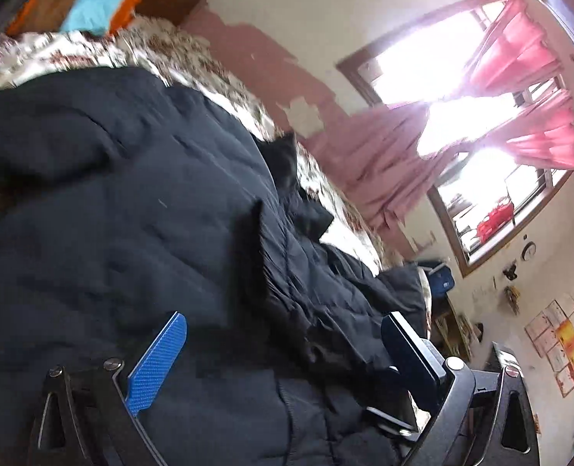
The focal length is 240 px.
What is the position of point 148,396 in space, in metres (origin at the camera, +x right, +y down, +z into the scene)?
(-0.050, 0.058, 0.059)

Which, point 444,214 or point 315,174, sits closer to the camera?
point 315,174

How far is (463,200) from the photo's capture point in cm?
120.5

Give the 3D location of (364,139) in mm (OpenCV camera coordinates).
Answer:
(391, -474, 1088)

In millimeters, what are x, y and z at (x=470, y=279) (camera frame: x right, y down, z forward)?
(1403, 331, 1381)

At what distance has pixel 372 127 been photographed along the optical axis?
1.059m

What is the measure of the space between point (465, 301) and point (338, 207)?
59.44 inches

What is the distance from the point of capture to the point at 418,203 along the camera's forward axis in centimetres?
120.9

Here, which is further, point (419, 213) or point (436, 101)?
point (419, 213)

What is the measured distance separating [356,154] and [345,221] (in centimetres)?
42.0

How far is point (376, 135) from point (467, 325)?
1.739 metres

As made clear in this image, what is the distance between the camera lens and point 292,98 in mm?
1067

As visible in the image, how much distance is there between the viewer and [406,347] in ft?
0.264

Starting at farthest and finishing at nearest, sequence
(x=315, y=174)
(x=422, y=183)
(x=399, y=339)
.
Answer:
(x=422, y=183)
(x=315, y=174)
(x=399, y=339)

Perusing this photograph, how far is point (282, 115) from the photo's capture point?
1.112 metres

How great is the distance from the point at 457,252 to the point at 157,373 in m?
1.758

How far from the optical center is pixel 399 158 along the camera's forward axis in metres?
1.096

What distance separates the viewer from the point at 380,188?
117.1cm

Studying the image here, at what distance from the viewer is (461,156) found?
1052 millimetres

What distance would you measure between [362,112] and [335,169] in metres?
0.345

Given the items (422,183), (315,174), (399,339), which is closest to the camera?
(399,339)

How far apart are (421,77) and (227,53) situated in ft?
3.466
